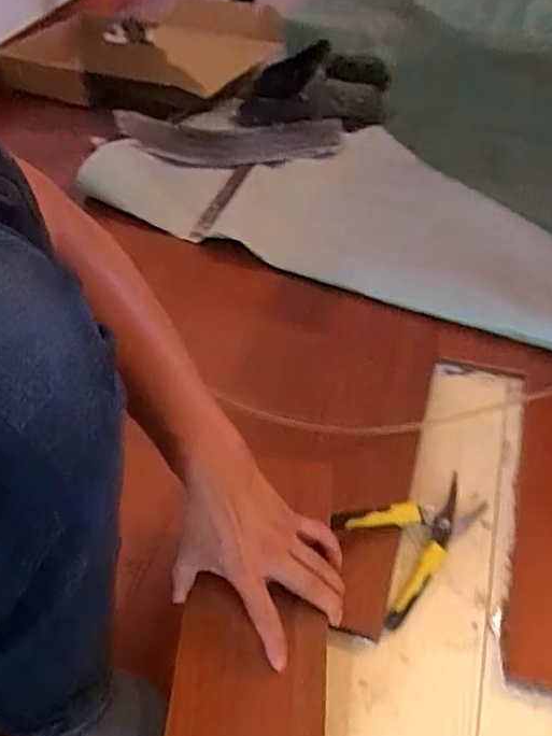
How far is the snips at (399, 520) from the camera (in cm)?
66.4
